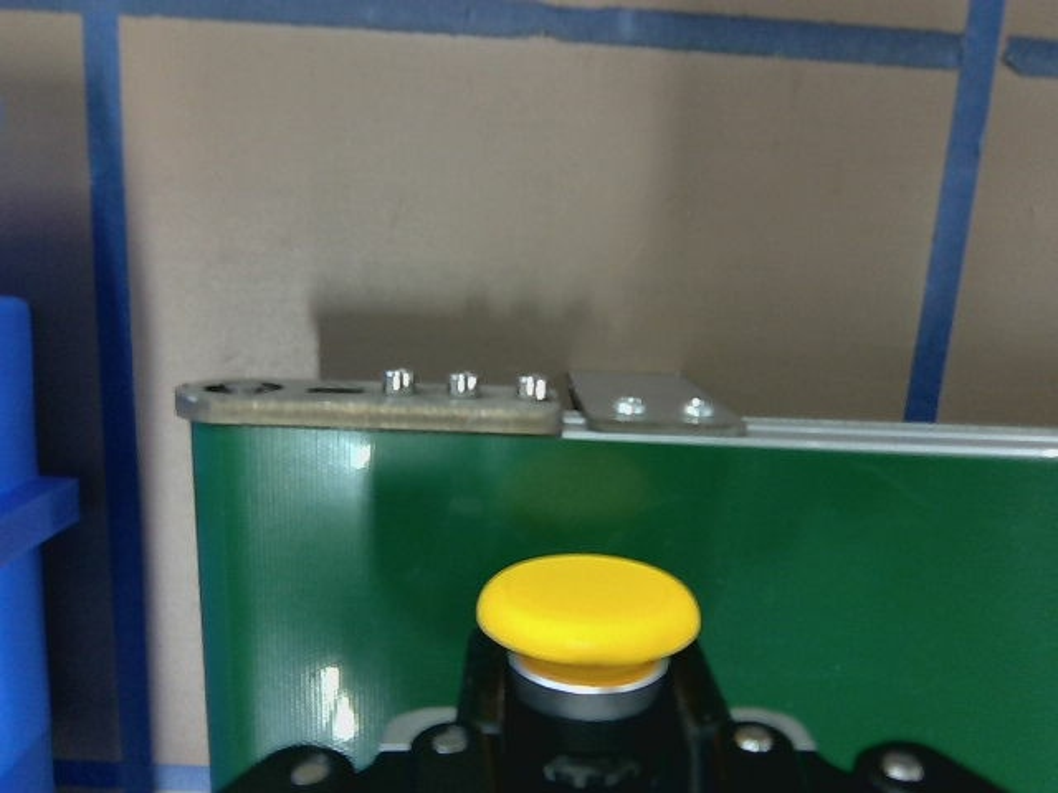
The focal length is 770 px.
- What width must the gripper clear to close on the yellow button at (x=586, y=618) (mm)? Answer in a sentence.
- The breadth of the yellow button at (x=586, y=618) is about 39mm.
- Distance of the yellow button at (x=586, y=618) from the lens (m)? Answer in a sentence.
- The camera sees the yellow button at (x=586, y=618) at a depth of 0.131m.
